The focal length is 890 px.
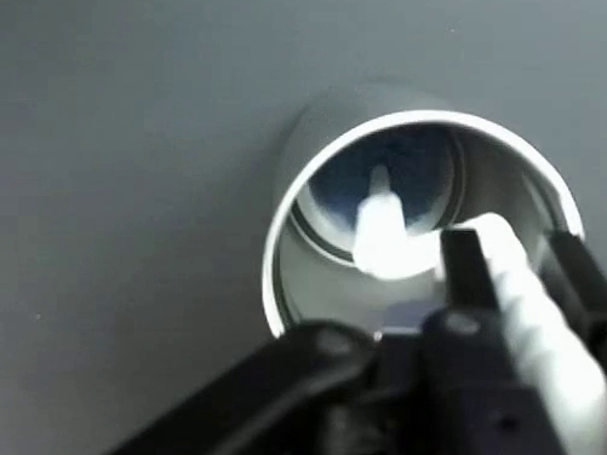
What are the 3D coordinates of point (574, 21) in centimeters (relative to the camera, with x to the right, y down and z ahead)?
(13.9, -10.6, 44.3)

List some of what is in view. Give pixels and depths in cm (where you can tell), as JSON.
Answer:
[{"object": "flask", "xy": [279, 230]}, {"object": "brush", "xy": [542, 345], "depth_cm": 13.5}]

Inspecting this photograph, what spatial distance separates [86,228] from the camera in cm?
46.7

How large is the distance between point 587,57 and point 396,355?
1.182ft

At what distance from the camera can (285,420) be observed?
0.346 ft

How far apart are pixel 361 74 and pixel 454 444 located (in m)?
0.37

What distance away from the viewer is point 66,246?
1.537ft

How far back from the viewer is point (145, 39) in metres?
0.45

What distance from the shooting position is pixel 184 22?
17.59 inches

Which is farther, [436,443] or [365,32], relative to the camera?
[365,32]

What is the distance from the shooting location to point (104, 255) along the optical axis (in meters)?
0.47

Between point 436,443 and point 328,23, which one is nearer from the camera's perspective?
point 436,443

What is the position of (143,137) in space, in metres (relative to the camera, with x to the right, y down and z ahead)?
(-0.081, -0.046, 0.457)

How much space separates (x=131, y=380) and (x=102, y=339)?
2.7 cm

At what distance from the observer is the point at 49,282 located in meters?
0.47

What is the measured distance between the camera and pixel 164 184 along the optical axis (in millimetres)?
462

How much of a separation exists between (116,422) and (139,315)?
0.06 m

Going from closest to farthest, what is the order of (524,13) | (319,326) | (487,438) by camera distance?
(487,438) < (319,326) < (524,13)
